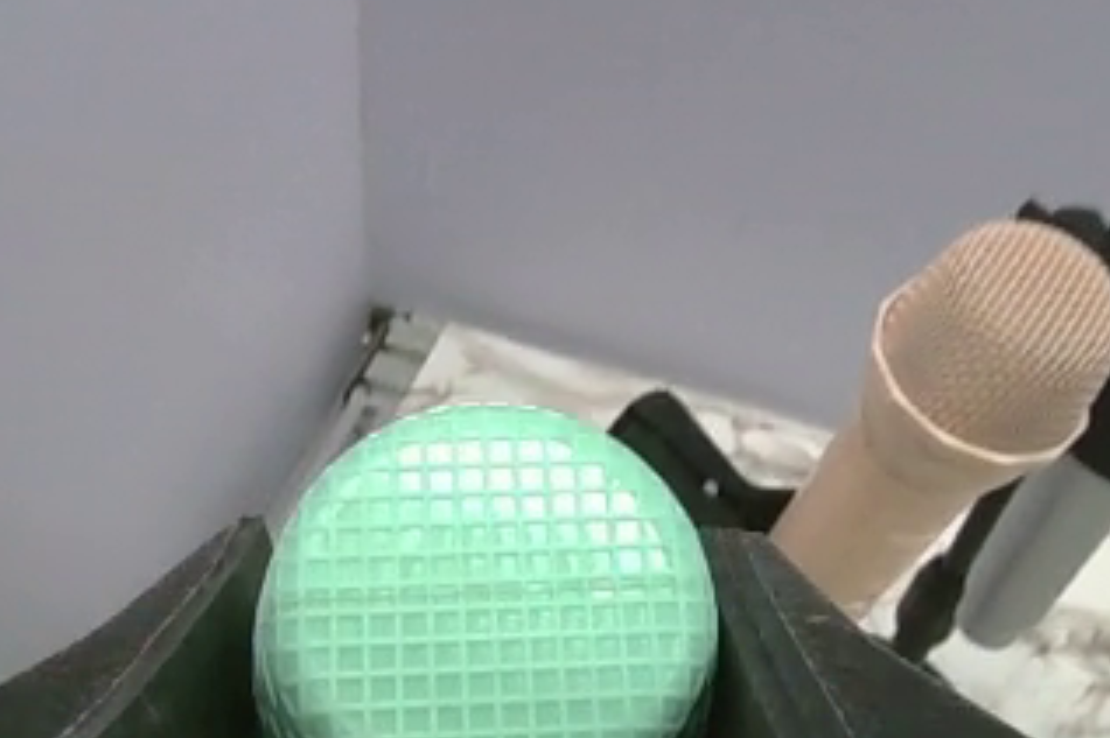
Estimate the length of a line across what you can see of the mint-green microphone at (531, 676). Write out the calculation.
Real size ~ 3.8 cm
Edges: (257, 676), (709, 676)
Size in the image = 709 - 257 = 452 px
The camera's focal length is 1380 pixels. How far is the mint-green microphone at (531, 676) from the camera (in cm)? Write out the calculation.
Depth = focal length * real size / size in the image = 1380 * 3.8 / 452 = 11.6 cm
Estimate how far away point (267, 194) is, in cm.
65.1
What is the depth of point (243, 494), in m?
0.723
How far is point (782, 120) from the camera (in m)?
0.667
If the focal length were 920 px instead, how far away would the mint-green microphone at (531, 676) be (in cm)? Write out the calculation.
Depth = focal length * real size / size in the image = 920 * 3.8 / 452 = 7.7 cm
